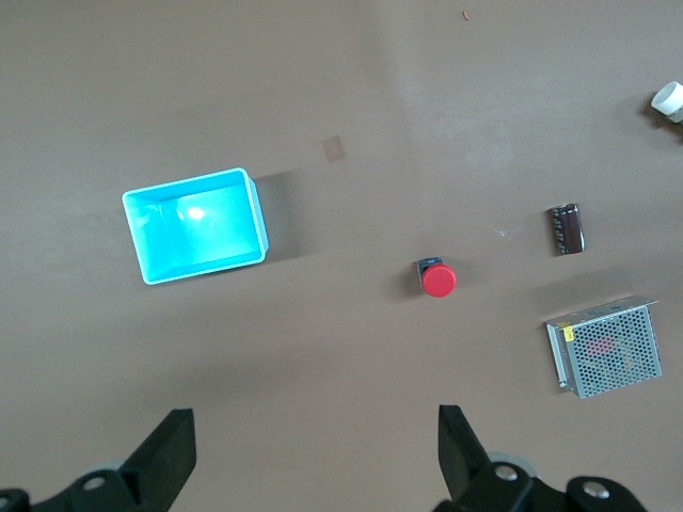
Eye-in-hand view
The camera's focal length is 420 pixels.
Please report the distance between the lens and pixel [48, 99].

about 517 mm

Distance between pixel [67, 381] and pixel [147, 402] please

about 113 mm

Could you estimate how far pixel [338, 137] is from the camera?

about 524 mm

